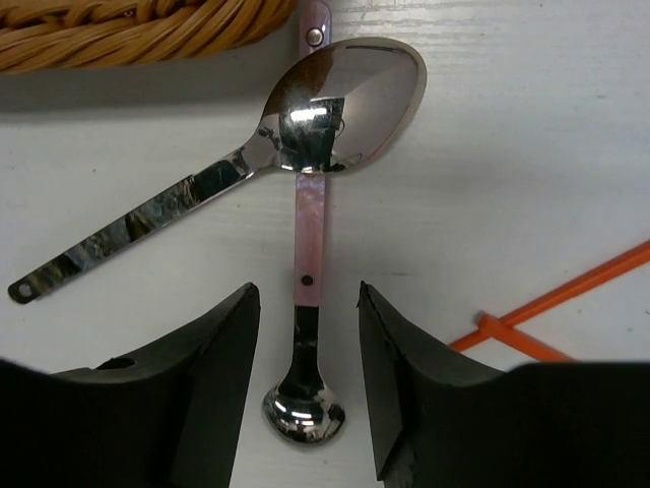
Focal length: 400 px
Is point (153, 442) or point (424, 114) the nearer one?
point (153, 442)
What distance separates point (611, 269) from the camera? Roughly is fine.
roughly 0.16 m
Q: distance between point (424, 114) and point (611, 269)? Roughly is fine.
roughly 0.10 m
